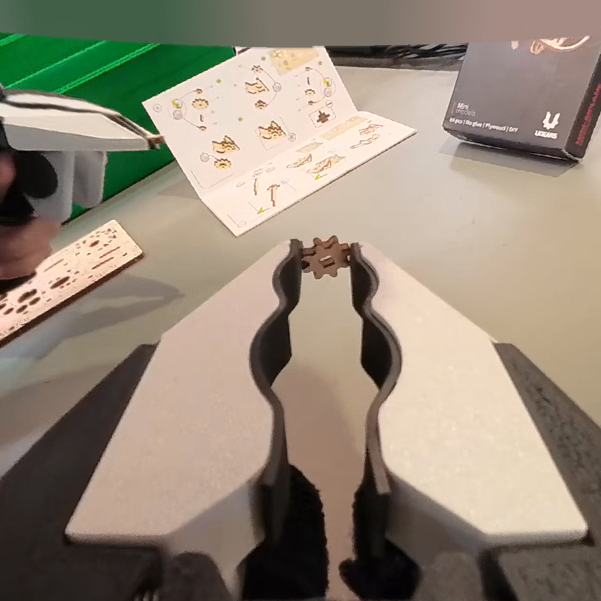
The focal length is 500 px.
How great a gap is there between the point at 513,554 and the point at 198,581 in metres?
0.038

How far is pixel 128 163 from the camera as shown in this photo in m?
0.506

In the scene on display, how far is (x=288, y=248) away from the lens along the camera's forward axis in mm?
127

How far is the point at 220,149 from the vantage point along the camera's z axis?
0.435 metres

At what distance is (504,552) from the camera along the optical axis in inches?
2.39

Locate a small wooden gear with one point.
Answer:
[323, 258]

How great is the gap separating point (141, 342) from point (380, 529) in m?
0.192

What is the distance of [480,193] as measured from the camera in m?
0.300

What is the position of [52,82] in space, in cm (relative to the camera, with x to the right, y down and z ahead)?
(-29.6, -26.3, 62.4)

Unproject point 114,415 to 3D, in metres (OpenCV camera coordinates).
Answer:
(-0.029, 0.018, 0.083)

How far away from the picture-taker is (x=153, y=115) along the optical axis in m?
0.421

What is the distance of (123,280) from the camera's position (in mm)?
376

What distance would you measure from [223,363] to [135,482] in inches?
1.03

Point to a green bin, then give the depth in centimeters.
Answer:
(94, 87), 45.5 centimeters

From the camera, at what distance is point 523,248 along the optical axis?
252 mm

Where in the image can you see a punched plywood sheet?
(29, 302)
